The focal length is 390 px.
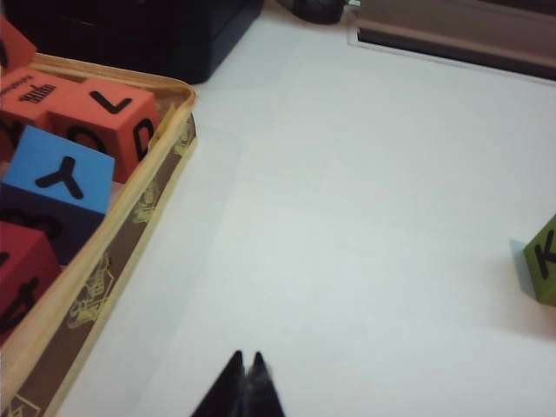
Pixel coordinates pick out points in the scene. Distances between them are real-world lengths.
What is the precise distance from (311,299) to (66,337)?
138 mm

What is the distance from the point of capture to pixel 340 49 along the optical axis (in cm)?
52.8

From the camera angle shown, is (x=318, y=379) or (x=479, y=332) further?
(x=479, y=332)

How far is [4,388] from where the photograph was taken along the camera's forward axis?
5.81 inches

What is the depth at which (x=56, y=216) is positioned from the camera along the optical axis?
21.2cm

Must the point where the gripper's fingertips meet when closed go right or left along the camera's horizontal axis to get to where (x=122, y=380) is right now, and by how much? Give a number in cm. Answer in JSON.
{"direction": "left", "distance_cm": 7.4}

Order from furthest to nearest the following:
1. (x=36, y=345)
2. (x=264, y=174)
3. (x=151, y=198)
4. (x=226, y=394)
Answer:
(x=264, y=174), (x=151, y=198), (x=36, y=345), (x=226, y=394)

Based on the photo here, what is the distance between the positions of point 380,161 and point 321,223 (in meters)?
0.107

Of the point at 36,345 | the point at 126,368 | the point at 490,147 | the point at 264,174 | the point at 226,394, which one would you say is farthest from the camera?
the point at 490,147

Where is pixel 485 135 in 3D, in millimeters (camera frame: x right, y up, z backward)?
(216, 80, -428)

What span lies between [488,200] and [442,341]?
162 mm

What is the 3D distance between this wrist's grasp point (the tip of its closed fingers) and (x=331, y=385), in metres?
0.140

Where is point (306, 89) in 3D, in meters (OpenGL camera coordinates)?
(0.023, 0.134, -0.442)

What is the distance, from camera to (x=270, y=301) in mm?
248

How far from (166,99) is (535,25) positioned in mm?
575

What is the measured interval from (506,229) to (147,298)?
28.4 centimetres

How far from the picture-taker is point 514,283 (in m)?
0.288

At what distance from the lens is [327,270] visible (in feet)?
0.891

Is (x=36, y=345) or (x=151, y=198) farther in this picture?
(x=151, y=198)

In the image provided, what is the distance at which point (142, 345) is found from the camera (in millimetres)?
218

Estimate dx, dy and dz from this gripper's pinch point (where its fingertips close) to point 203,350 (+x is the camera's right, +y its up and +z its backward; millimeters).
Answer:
(-36, -41, -126)

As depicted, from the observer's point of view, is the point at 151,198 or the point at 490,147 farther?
the point at 490,147

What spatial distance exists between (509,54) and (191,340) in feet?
2.077

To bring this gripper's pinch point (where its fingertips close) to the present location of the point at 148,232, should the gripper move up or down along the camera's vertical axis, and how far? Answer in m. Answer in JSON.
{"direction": "up", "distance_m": 0.022}

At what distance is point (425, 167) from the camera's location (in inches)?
14.66

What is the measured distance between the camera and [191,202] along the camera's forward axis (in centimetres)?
29.7

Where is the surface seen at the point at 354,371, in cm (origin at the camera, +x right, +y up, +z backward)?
(3.9, -9.2, -22.5)
